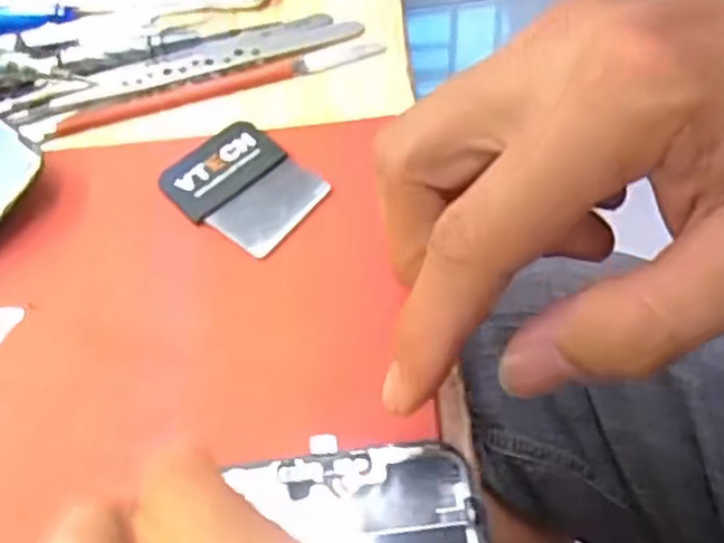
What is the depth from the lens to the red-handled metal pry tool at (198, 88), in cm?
31.1
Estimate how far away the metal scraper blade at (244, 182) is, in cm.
27.5
